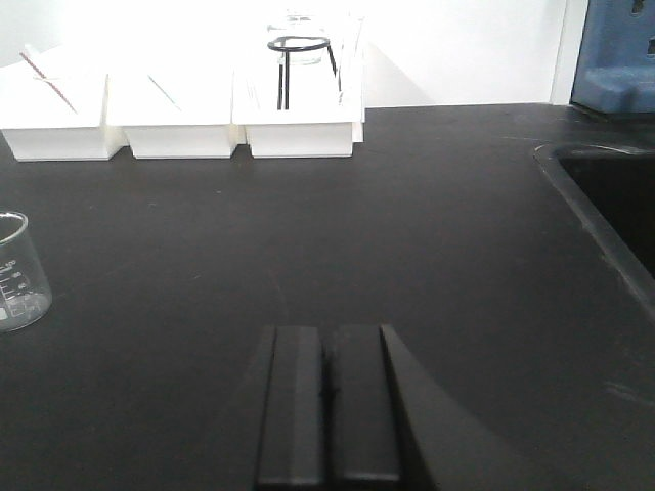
Question: camera-to-spot at pixel 401,109 minus camera-to-spot at pixel 212,436?
Answer: about 77.4 centimetres

Question: Check: the spot at pixel 183,307 nearer than 20 centimetres to camera? Yes or no?
Answer: no

Question: Tell me how far it is between the spot at pixel 212,436 and the spot at pixel 18,226.
Answer: about 38.9 centimetres

Question: Please report the distance between the lens and the spot at pixel 26,77.
Answer: about 70.6 centimetres

Question: Of the two, the spot at pixel 471,157 and the spot at pixel 18,226, which is closest to the camera?
Answer: the spot at pixel 18,226

Question: At what distance from the camera does the spot at pixel 27,231 appear?
Answer: about 38.5 centimetres

